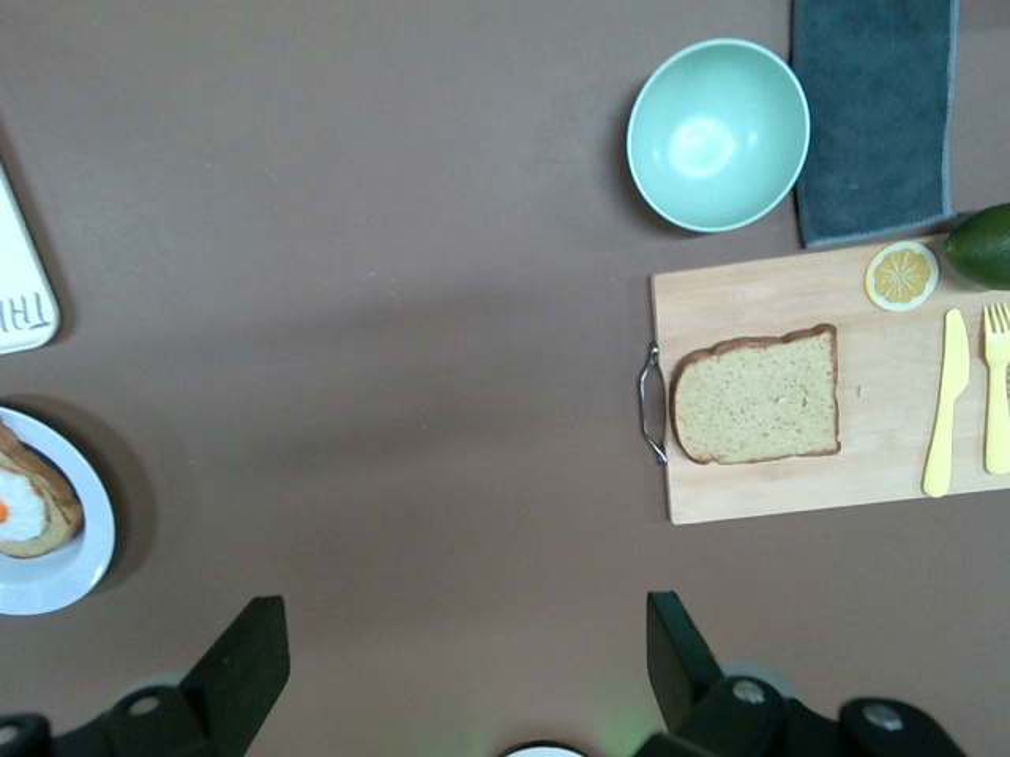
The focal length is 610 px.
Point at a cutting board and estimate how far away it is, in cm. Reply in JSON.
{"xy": [780, 295], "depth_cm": 51.9}
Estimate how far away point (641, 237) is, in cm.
51.8
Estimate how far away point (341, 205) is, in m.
0.518
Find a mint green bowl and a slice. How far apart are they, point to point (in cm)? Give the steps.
Mint green bowl: at (720, 117), depth ~ 47.8 cm
Slice: at (751, 398), depth ~ 53.2 cm
Gap in the image plane ~ 22.8 cm
Depth gap = 53.2 - 47.8 = 5.4 cm
Distance = sqrt(gap in the image plane**2 + depth gap**2) = sqrt(22.8**2 + 5.4**2) = 23.4 cm
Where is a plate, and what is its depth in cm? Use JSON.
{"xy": [51, 582], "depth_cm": 59.9}
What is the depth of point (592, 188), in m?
0.508
